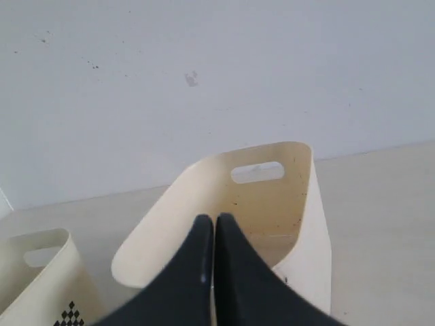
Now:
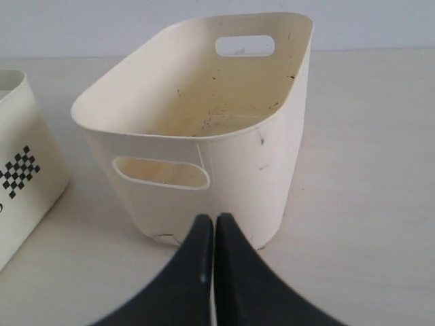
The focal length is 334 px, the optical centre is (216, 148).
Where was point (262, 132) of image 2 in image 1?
[283, 271]
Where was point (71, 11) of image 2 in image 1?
[105, 158]
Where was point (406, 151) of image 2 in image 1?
out of view
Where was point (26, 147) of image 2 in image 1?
[72, 302]
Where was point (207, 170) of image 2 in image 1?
hidden
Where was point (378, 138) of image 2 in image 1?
[405, 241]
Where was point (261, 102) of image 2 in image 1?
[283, 219]
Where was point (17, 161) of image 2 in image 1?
[64, 319]
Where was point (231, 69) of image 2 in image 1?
[249, 193]
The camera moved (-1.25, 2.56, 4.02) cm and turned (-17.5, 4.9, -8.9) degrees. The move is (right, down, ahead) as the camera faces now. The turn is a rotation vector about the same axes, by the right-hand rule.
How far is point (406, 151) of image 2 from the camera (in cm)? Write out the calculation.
Match in image 1: out of view, so can't triangulate
Depth by eye ~ 37.9 cm
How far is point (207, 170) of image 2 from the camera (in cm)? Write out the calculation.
Match in image 1: hidden, so can't triangulate
Depth by eye ~ 23.0 cm
